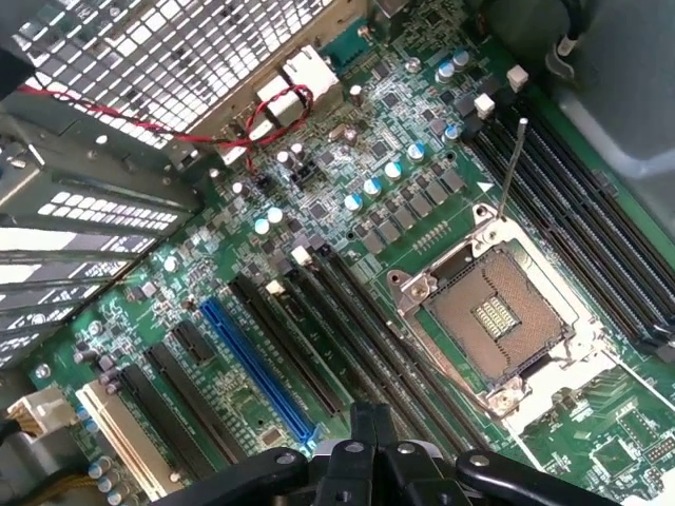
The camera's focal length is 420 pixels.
> Let me know the depth of the spot at <216, 169>. Report lengths in cm. Number only.
21.9
> Tell me the distance between the camera and the spot at <187, 361>. Report lengths in cm. Number only.
23.3
> I want to know how far the open processor socket at pixel <497, 316> is from the camera. Report lengths in cm. Number only.
21.5
> Report the point-to-point distance between the open processor socket at pixel <497, 316> and the spot at <542, 19>. Report lengths in cm. Number only.
14.0
> I'm checking: the spot at <542, 19> further than 38 cm from the camera? (Y/N)
N
> So how far is the spot at <570, 449> from the spot at <216, 169>? Report lengths in cm. Number only.
23.5
> Estimate, in the real 3D scene, the distance from the spot at <643, 263> to the spot at <600, 21>. Report lengths in cm. Number only.
11.8
> From the camera, how far is the spot at <248, 366>? Report lengths in cm. Number only.
21.8
